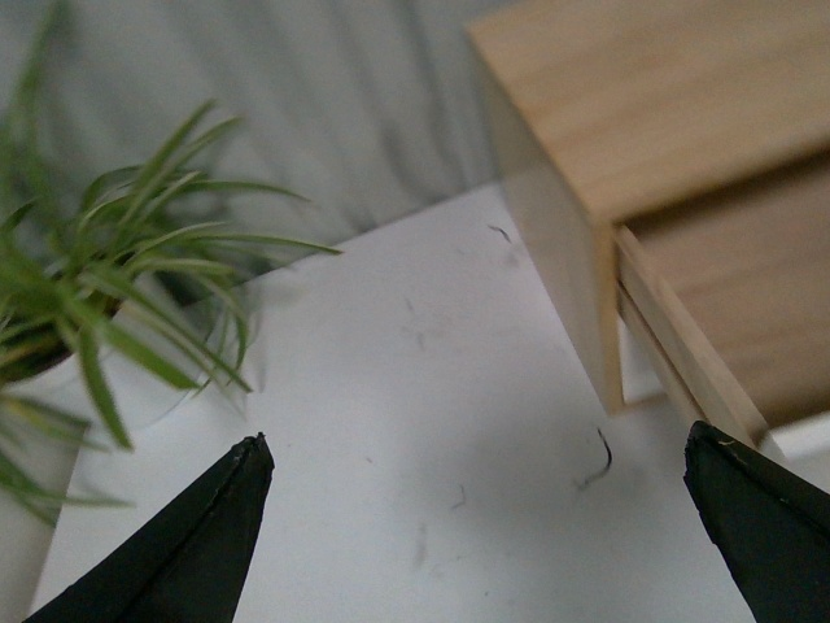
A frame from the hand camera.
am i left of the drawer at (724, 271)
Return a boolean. true
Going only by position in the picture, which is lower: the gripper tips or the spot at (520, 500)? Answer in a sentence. The spot at (520, 500) is lower in the picture.
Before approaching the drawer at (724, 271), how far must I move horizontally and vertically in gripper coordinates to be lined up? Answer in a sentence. The in-plane displacement from the gripper axis to the drawer at (724, 271) amounts to 0.164 m to the right and 0.051 m down.
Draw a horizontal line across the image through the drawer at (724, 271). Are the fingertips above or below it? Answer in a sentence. The fingertips appear below the drawer at (724, 271) in the image.
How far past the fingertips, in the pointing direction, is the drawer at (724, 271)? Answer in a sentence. The forward distance from the fingertips along the gripper's pointing direction to the drawer at (724, 271) is 0.183 m.
